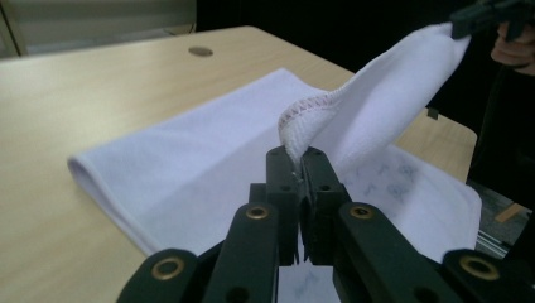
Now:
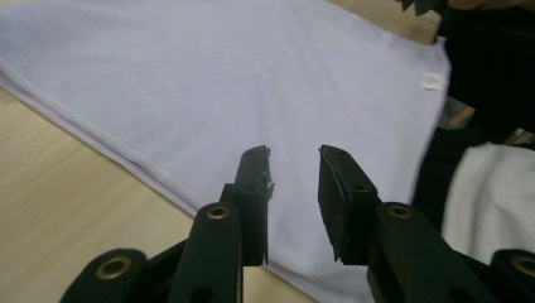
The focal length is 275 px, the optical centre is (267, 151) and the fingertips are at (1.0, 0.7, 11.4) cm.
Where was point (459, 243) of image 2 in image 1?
out of view
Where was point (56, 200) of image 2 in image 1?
out of view
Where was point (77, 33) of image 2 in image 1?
[161, 160]
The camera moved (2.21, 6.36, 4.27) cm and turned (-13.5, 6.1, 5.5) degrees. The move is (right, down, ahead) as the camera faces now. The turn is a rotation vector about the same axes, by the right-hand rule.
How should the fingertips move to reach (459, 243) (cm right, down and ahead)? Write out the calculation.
Match in image 1: out of view, so can't triangulate
Depth by eye ~ 24.8 cm
Right of the camera ~ 17.6 cm
Down from the camera ~ 8.3 cm
Offset = (right, down, depth) - fingertips = (17.6, 8.3, 24.8) - (1.0, 0.7, 11.4) = (16.6, 7.6, 13.4) cm
Is that point where the fingertips would close? no
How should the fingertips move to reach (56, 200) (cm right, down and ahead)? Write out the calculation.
Match in image 1: out of view, so can't triangulate
Depth by eye ~ 16.6 cm
Right of the camera ~ -12.9 cm
Down from the camera ~ 3.0 cm
Offset = (right, down, depth) - fingertips = (-12.9, 3.0, 16.6) - (1.0, 0.7, 11.4) = (-13.9, 2.3, 5.2) cm
Is that point where the fingertips would close? no
